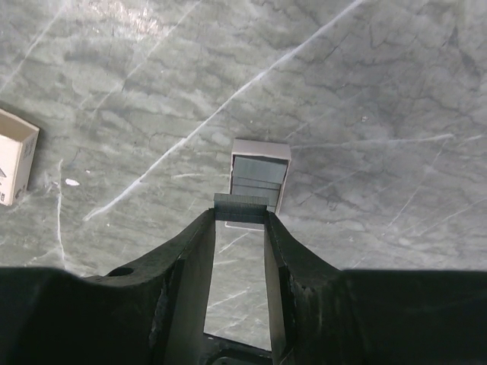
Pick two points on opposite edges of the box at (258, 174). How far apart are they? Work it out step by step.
True size ≈ 2.9 cm
Edges: (230, 169), (285, 180)
Size in pixels = sqrt((285 - 230)^2 + (180 - 169)^2) = 56 px
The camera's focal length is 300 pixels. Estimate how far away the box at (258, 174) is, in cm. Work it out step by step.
Distance from the camera = focal length * true size / size in pixels = 300 * 2.9 / 56 = 15.5 cm
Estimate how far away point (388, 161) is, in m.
0.16
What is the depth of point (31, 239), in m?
0.22
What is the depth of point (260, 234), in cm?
20.2
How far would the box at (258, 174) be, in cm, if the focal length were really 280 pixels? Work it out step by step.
Distance from the camera = focal length * true size / size in pixels = 280 * 2.9 / 56 = 14.5 cm
